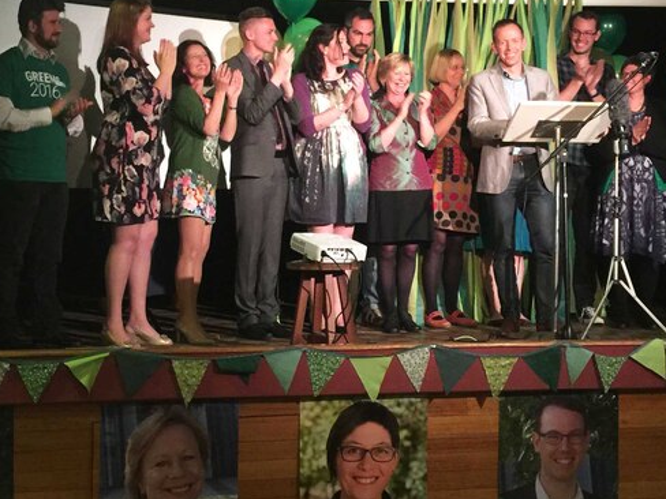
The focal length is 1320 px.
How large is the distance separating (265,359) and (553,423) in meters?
1.19

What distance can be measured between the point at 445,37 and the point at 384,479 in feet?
9.91

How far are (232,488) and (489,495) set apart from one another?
1.00m

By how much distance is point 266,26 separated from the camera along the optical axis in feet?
19.8

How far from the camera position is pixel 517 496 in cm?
511

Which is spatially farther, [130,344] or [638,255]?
[638,255]

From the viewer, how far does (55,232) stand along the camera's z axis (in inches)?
221

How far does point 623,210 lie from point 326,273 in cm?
171

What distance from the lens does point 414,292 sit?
6.94m

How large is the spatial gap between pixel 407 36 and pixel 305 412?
2927mm

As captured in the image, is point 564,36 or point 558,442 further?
point 564,36

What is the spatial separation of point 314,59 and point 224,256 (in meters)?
1.54

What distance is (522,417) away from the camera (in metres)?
5.14

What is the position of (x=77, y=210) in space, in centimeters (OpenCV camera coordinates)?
(-134, -20, 702)

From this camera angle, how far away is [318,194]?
6108 mm

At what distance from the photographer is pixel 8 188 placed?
18.1 feet

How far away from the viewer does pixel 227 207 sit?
742cm

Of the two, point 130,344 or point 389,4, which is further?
point 389,4

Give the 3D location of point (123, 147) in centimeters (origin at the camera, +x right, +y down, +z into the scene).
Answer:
(-88, -43, 560)

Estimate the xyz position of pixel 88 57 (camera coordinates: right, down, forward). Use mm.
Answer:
(-1160, -910, 6351)

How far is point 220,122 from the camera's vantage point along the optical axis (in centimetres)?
592
